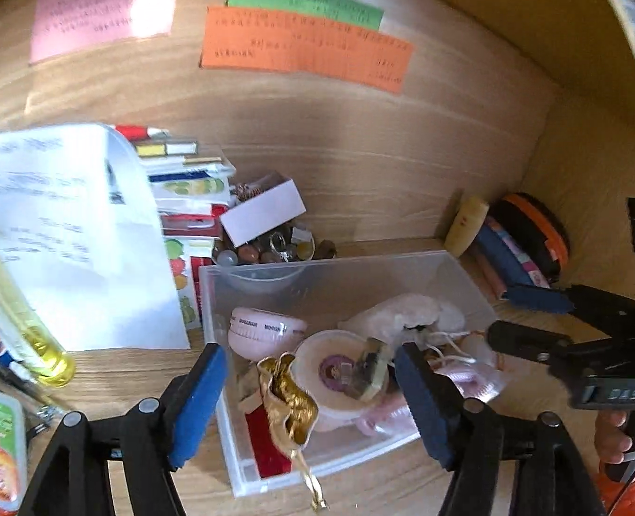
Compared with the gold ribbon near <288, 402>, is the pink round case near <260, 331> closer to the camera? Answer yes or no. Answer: No.
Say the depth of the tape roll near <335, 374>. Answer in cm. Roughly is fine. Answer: Around 17 cm.
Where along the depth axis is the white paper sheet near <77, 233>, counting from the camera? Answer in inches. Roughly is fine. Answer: Around 4 in.
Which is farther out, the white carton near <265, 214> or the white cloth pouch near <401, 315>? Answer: The white carton.
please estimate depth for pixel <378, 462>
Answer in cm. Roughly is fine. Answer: Around 19 cm.
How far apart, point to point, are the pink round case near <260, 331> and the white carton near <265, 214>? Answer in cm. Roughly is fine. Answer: Around 10 cm.
